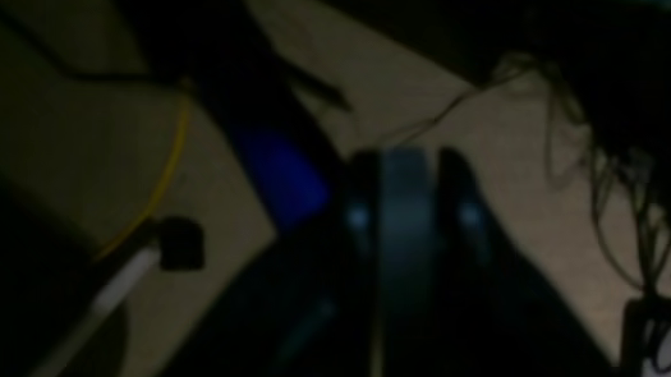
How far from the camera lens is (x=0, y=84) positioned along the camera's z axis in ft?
3.677

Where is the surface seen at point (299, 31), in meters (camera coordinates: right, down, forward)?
(-0.044, -0.210, 0.982)

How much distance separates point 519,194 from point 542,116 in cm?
10.1

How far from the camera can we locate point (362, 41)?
95.0 centimetres

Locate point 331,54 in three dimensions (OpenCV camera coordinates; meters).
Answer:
(-0.001, -0.177, 0.964)

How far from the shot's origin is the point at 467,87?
0.900m

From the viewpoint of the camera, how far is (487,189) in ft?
2.899

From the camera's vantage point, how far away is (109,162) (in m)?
1.057

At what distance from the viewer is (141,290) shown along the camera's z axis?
103.5 cm

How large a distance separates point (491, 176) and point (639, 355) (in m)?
0.286

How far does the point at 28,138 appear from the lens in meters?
1.100

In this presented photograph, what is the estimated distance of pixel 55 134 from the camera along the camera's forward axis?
108.7 cm

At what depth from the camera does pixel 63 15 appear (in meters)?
1.094

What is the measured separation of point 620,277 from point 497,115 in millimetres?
256

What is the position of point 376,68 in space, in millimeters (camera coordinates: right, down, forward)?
(58, -157, 941)
